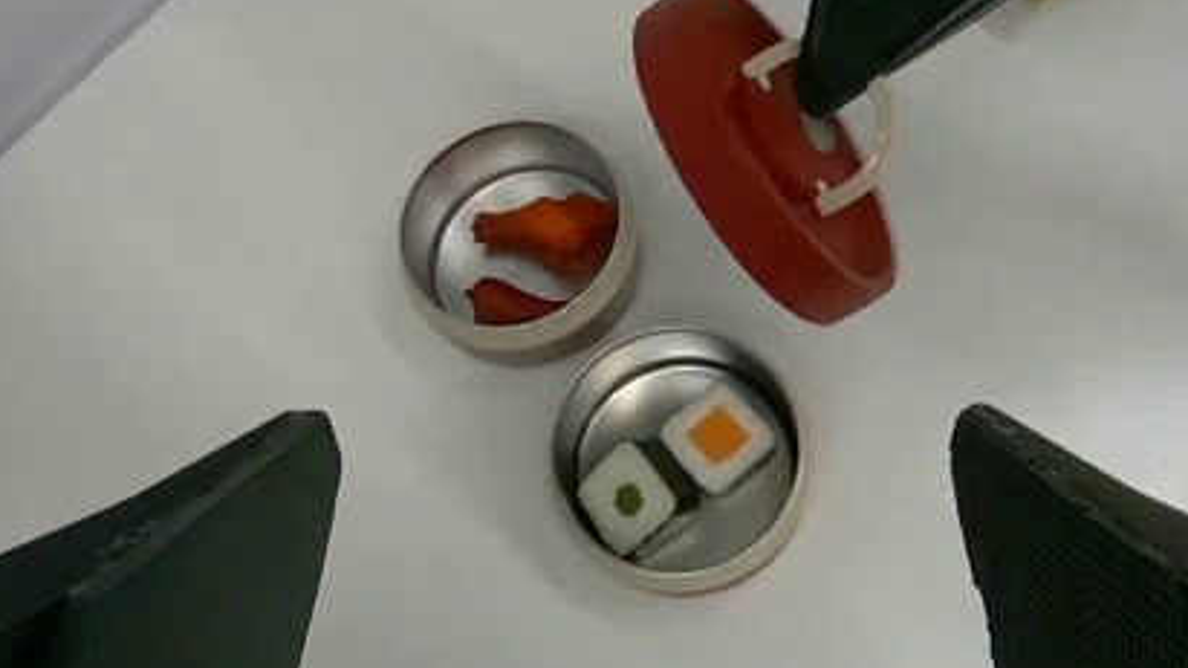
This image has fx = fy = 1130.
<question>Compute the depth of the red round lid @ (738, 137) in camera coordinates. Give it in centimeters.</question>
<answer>The red round lid @ (738, 137) sits about 32.1 cm away.</answer>
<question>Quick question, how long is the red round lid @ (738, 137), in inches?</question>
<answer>About 4.3 in, I think.</answer>
